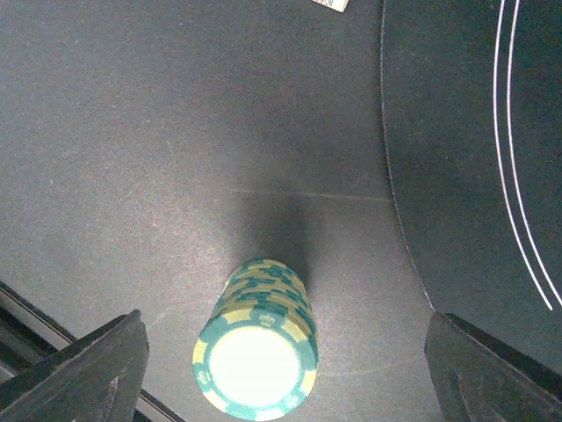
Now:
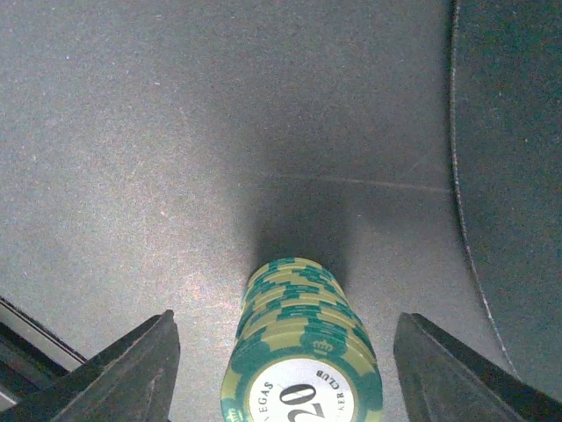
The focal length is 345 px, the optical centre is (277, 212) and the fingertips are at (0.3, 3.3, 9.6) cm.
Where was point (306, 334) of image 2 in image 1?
[254, 310]
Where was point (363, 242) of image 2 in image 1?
[320, 244]
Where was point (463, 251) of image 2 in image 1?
[404, 250]
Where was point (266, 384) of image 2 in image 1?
[224, 348]
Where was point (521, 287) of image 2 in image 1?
[454, 280]
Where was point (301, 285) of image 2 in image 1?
[261, 278]
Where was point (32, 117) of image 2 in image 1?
[50, 150]
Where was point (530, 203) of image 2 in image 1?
[457, 207]
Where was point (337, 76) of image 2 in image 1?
[291, 110]
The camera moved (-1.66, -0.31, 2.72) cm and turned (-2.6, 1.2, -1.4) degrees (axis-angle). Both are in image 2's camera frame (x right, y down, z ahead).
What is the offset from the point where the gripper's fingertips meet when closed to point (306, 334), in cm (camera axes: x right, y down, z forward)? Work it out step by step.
Match in image 1: (254, 310)
Lens distortion: small
With the camera's turn undone = (254, 310) rotated by (2.6, -1.2, 1.4) degrees = (245, 293)
Shift in x = 245 − 306 = -61 px
Pixels from centre = 245 − 277 = -32 px
Depth = (focal length × move right − pixels from centre × move ahead) / shift = (345 × (-1.66) − (-32) × 2.72) / (-61) = (-572.7 − (-87.04)) / (-61) = -485.66 / (-61) = 8.0 cm
Right of the camera = (x − centre x) × depth / focal length = (306 − 277) × 8.0 / 345 = 0.7 cm
Down from the camera = (y − centre y) × depth / focal length = (334 − 212) × 8.0 / 345 = 2.8 cm
Offset = (right, down, depth) − fingertips = (0.7, 2.8, 8.0) − (0.3, 3.3, 9.6) = (0.4, -0.5, -1.6) cm
Is that point where the fingertips would close? maybe
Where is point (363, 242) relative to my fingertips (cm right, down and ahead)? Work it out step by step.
Match in image 1: (320, 244)
Lens distortion: small
With the camera's turn undone = (320, 244) rotated by (2.6, -1.2, 1.4) degrees = (312, 229)
Shift in x = 312 − 363 = -51 px
Pixels from centre = 312 − 277 = 35 px
Depth = (focal length × move right − pixels from centre × move ahead) / shift = (345 × (-1.66) − 35 × 2.72) / (-51) = (-572.7 − 95.2) / (-51) = -667.9 / (-51) = 13.1 cm
Right of the camera = (x − centre x) × depth / focal length = (363 − 277) × 13.1 / 345 = 3.3 cm
Down from the camera = (y − centre y) × depth / focal length = (242 − 212) × 13.1 / 345 = 1.1 cm
Offset = (right, down, depth) − fingertips = (3.3, 1.1, 13.1) − (0.3, 3.3, 9.6) = (3.0, -2.2, 3.5) cm
Is that point where the fingertips would close? no
